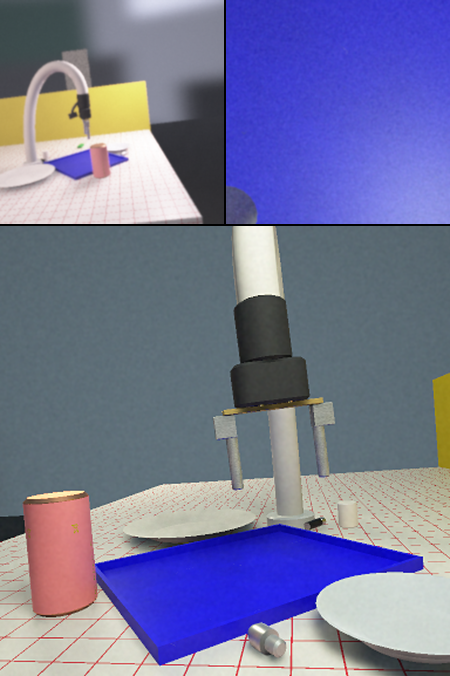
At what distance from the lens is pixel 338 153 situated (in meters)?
0.222

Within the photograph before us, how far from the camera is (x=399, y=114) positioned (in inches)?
8.39

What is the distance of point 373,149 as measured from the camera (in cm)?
21.9

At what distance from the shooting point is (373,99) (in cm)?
21.3

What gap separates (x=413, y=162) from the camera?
21.9 centimetres

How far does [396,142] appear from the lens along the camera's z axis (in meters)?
0.217
